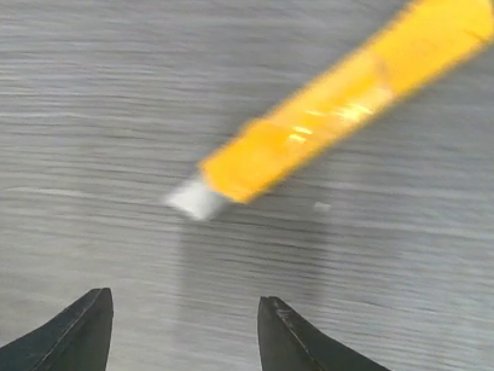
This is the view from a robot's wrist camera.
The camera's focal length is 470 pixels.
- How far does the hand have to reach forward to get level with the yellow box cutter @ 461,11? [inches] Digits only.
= 3.3
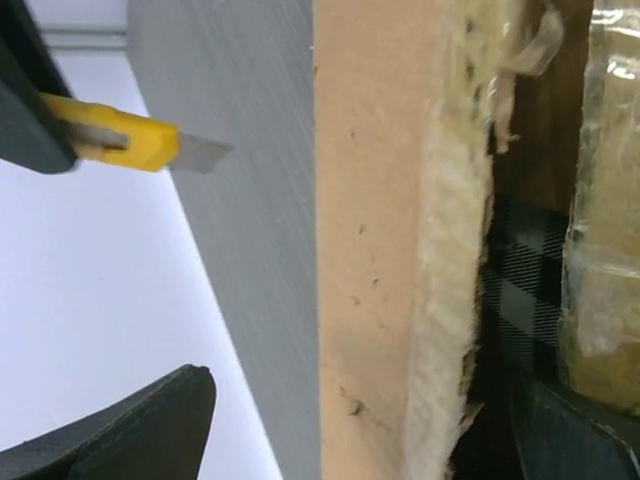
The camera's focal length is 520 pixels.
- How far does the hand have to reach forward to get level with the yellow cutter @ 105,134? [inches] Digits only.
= 3.4
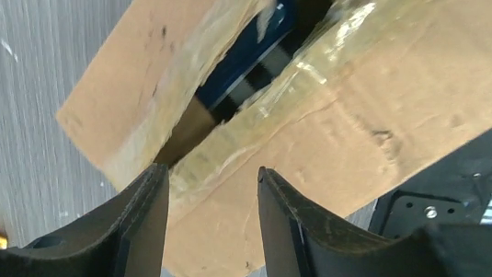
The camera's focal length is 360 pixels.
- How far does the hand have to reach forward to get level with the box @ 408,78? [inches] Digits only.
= 1.5
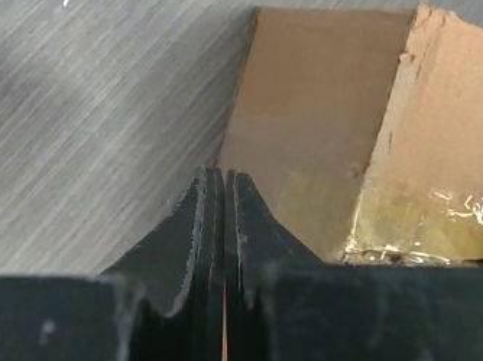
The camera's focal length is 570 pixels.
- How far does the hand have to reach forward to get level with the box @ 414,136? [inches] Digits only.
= 1.0
